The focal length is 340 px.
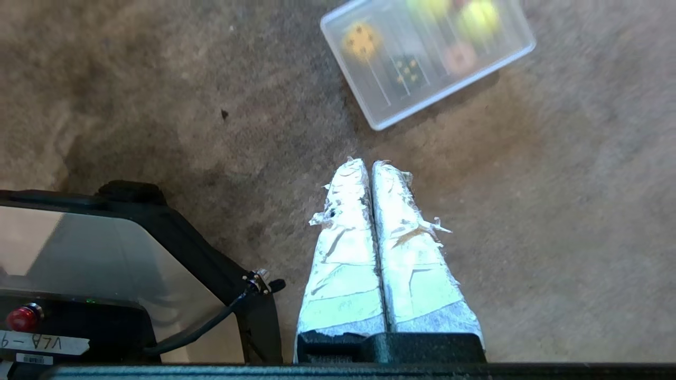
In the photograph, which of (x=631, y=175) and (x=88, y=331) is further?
(x=631, y=175)

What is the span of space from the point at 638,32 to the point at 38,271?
900mm

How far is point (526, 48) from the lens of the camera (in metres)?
0.481

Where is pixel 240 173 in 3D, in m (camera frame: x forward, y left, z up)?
(0.581, 0.173, 0.031)

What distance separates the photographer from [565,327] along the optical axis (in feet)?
2.077

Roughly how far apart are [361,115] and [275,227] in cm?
24.2

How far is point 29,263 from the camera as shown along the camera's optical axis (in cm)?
34.7

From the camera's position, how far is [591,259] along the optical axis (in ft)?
2.019

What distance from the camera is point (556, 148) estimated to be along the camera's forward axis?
582mm

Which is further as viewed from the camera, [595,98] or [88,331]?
[595,98]

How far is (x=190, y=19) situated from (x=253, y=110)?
177mm

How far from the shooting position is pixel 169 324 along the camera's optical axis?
0.360 meters

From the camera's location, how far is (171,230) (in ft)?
1.221

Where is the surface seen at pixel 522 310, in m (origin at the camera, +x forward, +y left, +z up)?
(0.618, -0.328, -0.215)

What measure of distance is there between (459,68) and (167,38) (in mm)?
470

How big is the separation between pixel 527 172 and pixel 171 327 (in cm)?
57.8

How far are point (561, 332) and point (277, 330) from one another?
0.524 m

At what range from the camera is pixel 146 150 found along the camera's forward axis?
57.7 centimetres

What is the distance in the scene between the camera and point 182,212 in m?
0.590

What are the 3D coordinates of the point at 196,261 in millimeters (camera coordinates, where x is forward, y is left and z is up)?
(369, 158, -76)

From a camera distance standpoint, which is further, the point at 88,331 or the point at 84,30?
the point at 84,30
